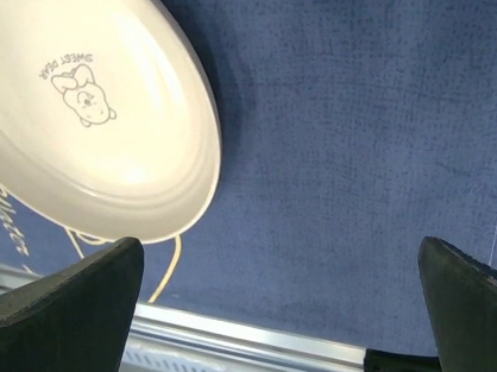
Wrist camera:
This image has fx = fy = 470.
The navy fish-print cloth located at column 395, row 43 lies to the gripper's right.
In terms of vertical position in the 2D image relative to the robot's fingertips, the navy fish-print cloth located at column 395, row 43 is further up.
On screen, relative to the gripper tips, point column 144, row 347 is lower.
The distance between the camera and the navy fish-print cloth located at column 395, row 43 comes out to 20.1 cm.
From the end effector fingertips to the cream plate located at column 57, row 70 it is 19.8 cm.
